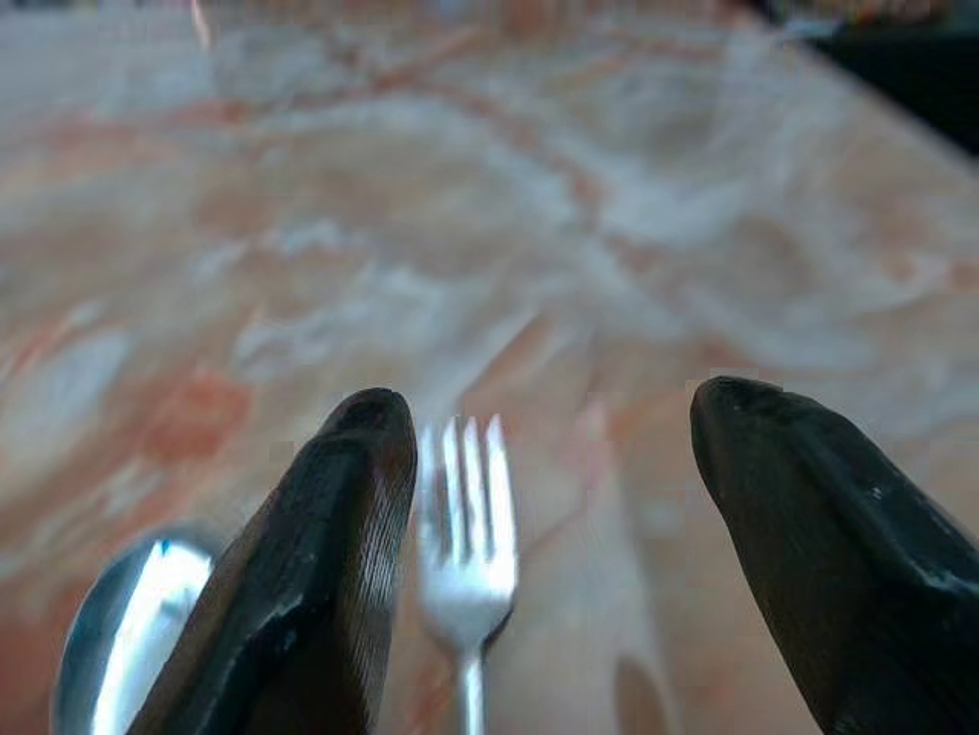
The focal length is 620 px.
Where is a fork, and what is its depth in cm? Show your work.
Pixel: (464, 535)
Endpoints: (420, 577), (517, 573)
Size in the image = √((517 - 420)² + (577 - 573)²) = 97 px
Physical size ≈ 2.3 cm
Distance = focal length · physical size / size in the image = 620 · 2.3 / 97 = 14.7 cm
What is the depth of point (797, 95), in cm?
37.1
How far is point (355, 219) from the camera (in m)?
0.281
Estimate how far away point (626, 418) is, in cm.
18.4
